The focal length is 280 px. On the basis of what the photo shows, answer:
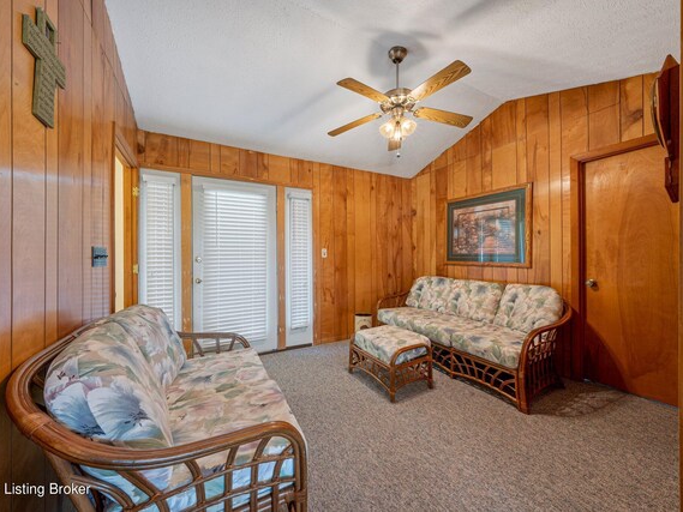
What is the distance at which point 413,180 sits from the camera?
441 centimetres

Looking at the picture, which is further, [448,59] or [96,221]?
[448,59]

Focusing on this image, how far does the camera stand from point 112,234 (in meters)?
1.76

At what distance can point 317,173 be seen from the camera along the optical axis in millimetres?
3695

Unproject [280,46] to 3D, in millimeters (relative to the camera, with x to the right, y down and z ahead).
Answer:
(-460, -1571, 2055)

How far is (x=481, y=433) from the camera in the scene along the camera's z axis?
1.85 m

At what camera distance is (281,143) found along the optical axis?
10.5 feet

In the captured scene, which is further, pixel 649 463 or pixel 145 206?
pixel 145 206

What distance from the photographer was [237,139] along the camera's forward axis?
3.06 metres

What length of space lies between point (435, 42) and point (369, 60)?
513 mm

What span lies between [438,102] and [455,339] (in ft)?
7.85

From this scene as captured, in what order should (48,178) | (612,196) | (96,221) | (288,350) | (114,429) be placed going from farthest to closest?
1. (288,350)
2. (612,196)
3. (96,221)
4. (48,178)
5. (114,429)

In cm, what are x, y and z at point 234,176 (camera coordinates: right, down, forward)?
(-123, -91, 315)

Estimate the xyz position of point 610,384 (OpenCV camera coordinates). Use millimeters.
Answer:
(2378, 1137, 2456)

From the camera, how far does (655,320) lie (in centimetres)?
223

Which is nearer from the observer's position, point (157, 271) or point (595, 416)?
point (595, 416)

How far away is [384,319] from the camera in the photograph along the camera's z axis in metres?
3.56

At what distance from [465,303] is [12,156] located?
3536 millimetres

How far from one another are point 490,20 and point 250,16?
1589 millimetres

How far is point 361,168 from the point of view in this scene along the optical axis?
399 centimetres

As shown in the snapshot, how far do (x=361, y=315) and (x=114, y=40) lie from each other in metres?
3.43

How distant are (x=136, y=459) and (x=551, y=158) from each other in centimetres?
368

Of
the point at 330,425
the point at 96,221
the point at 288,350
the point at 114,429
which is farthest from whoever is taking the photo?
the point at 288,350
